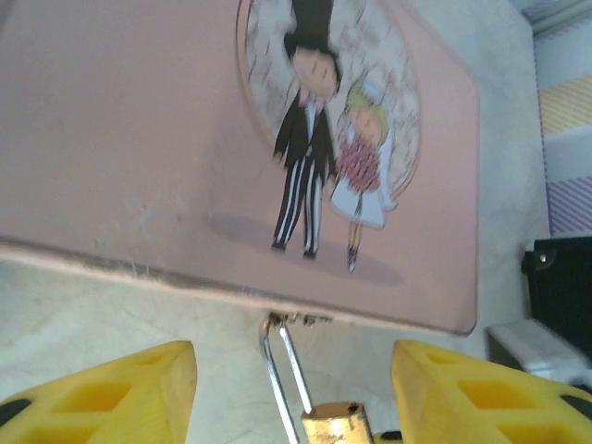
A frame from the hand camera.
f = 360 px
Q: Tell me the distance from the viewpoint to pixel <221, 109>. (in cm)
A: Roughly 12.6 centimeters from the viewpoint.
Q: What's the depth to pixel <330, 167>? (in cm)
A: Its depth is about 15.3 centimeters.
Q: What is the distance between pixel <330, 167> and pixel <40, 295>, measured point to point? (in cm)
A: It comes to 13.6 centimeters.
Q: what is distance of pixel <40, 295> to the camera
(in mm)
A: 155 millimeters or so.
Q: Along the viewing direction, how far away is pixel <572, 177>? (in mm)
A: It's roughly 606 millimeters from the lens.
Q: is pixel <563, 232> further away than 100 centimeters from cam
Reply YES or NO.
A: NO
